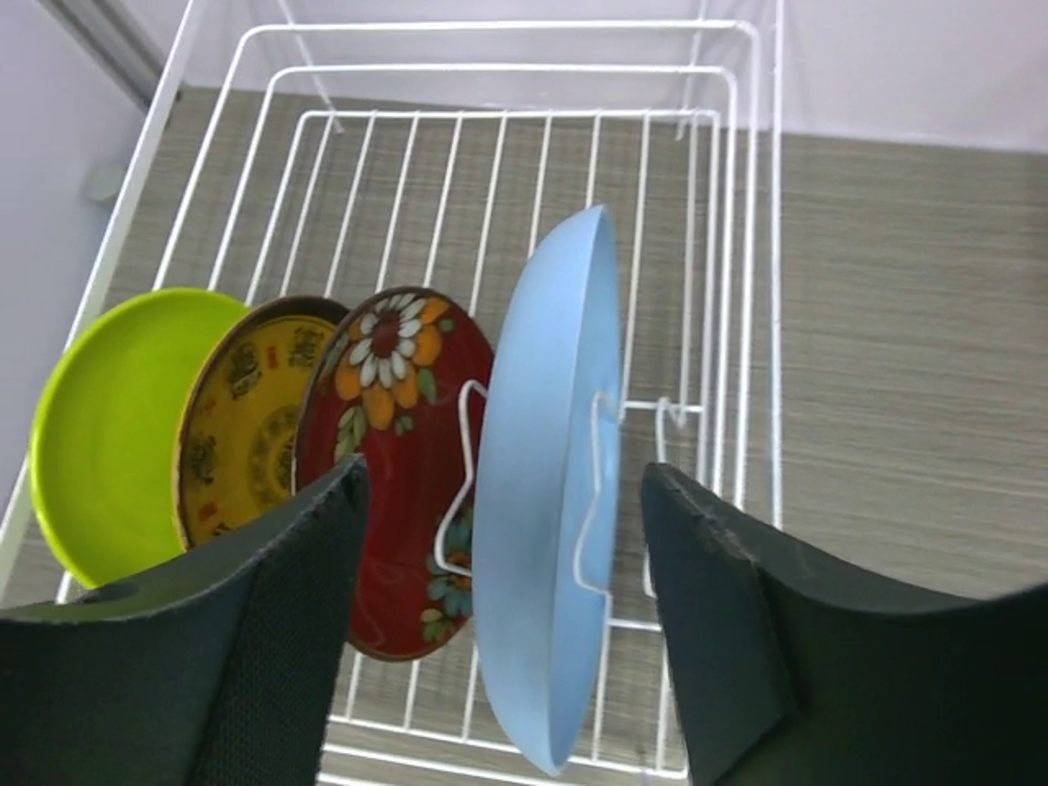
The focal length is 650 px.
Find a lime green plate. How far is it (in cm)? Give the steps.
Location: (115, 397)
Edge pixels: (82, 583), (160, 291)
Span in the image = √((160 − 82)² + (583 − 291)²) = 302 px
Physical span ≈ 12.4 cm
Depth = focal length × physical span / span in the image = 650 × 12.4 / 302 = 26.7 cm
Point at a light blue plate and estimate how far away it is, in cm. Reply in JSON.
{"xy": [541, 618], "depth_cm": 16.4}
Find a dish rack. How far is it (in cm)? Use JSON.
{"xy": [434, 187], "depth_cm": 41.7}
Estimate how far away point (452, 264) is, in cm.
39.9
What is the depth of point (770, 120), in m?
0.40
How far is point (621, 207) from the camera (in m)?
0.40
